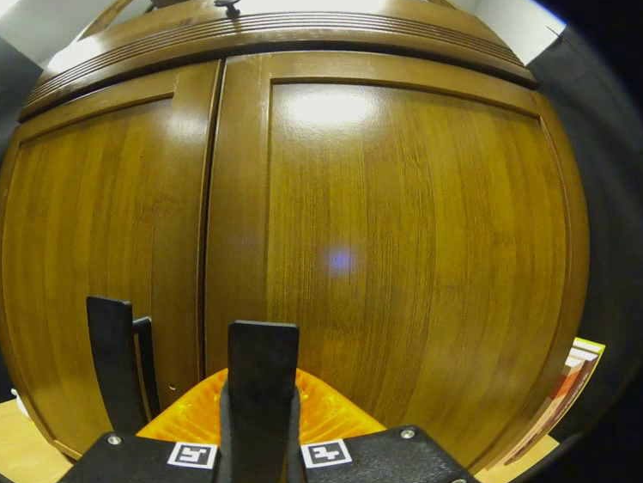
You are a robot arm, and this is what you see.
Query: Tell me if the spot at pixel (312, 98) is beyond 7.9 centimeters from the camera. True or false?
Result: True
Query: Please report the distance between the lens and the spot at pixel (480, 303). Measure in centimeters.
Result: ~15 centimeters
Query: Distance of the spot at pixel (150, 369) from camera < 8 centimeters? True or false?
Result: False
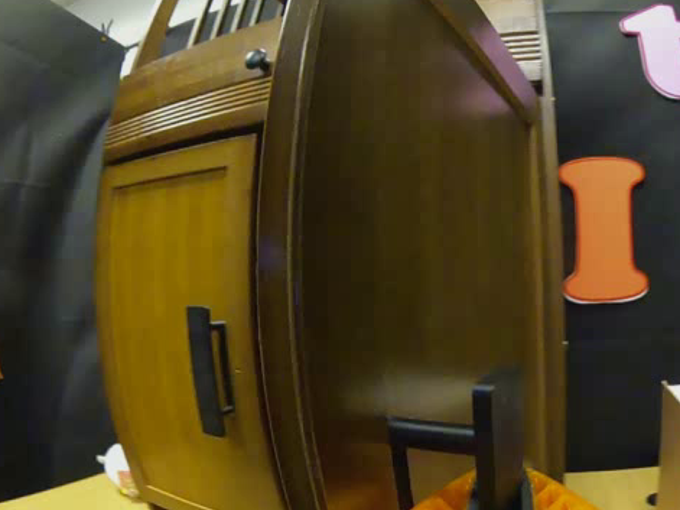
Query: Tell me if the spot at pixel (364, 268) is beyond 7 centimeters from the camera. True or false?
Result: True
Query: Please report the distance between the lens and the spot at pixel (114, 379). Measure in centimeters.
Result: ~57 centimeters
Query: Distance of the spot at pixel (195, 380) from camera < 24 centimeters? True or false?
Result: False
